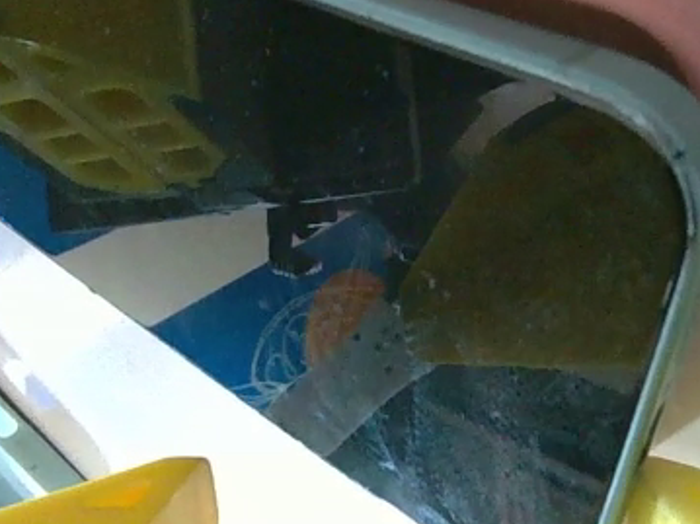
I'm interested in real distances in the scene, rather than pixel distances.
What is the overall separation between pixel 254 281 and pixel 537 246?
48 mm

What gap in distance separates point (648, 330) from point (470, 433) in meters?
0.030

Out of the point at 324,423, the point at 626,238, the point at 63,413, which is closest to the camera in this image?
the point at 626,238

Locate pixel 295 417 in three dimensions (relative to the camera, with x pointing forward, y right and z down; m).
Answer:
(0.117, -0.008, 0.023)

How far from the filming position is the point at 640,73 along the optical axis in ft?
0.209

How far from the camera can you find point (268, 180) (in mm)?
97

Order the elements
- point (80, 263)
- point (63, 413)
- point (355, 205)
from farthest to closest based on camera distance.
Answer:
point (63, 413) > point (80, 263) > point (355, 205)

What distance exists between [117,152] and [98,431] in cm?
13.0

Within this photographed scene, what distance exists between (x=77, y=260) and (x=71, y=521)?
0.075 metres

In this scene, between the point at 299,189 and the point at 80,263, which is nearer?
the point at 299,189

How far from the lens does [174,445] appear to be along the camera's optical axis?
19.6 centimetres

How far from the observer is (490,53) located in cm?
6.8

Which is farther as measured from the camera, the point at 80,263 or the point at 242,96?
the point at 80,263

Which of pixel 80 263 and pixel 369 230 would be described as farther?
pixel 80 263

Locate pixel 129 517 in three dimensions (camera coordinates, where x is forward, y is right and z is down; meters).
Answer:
(0.078, -0.022, 0.025)

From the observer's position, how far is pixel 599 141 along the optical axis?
2.55 inches

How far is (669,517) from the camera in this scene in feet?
0.248

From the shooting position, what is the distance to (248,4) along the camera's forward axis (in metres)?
0.085

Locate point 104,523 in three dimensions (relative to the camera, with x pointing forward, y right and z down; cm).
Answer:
(7.7, -2.4, 2.5)

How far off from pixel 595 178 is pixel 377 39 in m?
0.026

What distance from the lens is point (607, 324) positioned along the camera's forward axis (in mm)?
73

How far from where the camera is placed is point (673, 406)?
94 mm

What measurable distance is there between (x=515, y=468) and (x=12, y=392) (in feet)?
0.690
